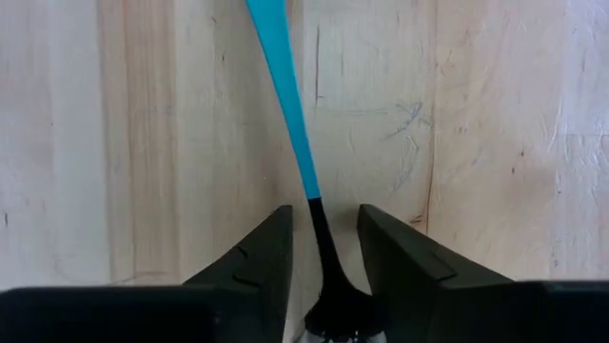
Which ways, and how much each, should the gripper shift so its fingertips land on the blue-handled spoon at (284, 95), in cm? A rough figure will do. 2 cm left, 4 cm up, 1 cm forward.
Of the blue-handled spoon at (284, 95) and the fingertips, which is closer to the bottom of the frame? The fingertips.
